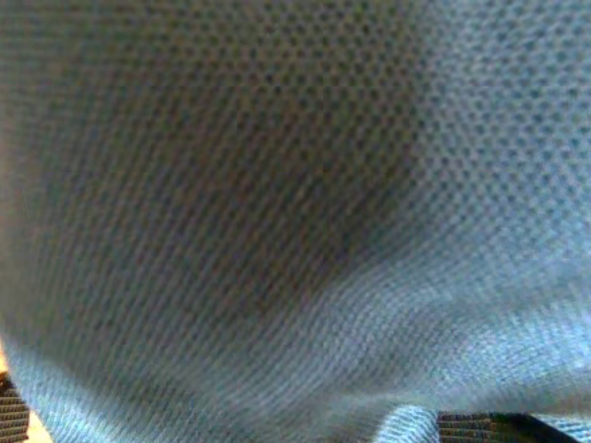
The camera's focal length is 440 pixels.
How far off are the gripper fingertips from the cloth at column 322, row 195?
(A) 17 cm (B) 10 cm (C) 5 cm
Answer: C
